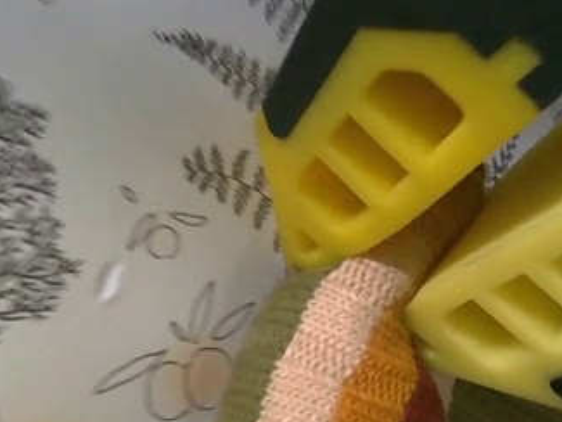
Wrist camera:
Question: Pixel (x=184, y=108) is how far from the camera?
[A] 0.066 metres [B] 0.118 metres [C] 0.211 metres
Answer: B

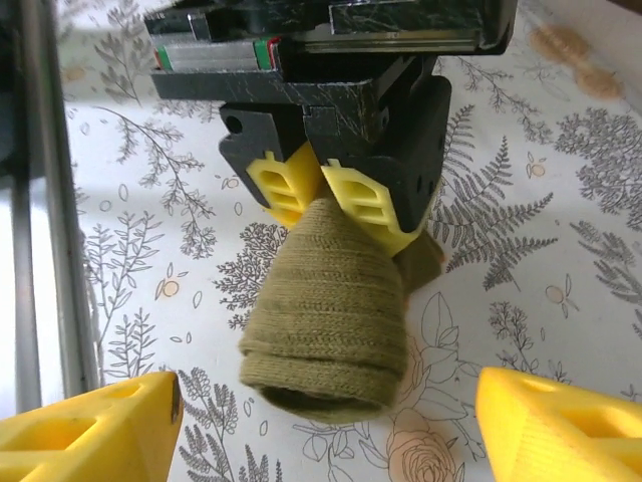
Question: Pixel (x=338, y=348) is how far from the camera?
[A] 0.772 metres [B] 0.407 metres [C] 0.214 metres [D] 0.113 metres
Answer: D

